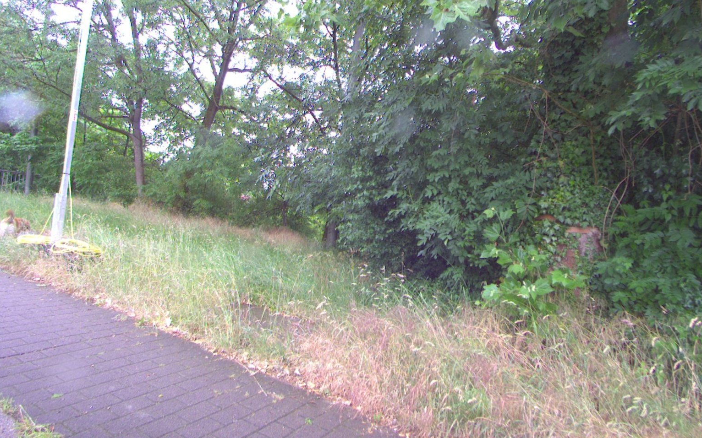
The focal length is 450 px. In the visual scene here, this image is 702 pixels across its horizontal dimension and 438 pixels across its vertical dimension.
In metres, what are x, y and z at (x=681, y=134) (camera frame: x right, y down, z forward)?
(2.68, -0.66, 3.66)

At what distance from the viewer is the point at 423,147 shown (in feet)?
14.8

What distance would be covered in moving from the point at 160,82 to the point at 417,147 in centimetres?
955

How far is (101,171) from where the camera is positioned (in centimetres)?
1790

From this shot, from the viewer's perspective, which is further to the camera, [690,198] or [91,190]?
[91,190]

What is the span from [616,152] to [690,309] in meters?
1.41

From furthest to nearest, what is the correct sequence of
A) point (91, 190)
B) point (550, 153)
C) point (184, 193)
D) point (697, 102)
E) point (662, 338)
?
point (91, 190), point (184, 193), point (550, 153), point (662, 338), point (697, 102)

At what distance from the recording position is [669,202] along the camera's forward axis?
12.1 ft

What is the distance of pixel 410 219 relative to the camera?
4789 millimetres

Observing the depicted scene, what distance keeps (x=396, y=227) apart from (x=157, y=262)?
11.0 ft

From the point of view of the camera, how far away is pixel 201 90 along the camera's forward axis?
17.4 metres

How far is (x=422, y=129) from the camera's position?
447 cm

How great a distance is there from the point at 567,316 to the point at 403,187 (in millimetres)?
2011

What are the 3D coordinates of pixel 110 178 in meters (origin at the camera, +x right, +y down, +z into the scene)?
(-8.32, -1.36, 15.62)

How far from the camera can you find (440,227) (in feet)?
15.0

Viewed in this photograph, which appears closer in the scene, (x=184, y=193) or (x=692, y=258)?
(x=692, y=258)

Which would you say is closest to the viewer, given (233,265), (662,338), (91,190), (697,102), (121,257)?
(697,102)

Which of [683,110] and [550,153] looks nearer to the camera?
[683,110]

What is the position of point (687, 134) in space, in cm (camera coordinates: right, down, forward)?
(282, -69, 378)

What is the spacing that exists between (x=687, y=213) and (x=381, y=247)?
3.21 metres

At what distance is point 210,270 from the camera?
6.69m

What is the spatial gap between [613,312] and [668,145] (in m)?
1.64

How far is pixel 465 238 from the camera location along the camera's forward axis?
445cm
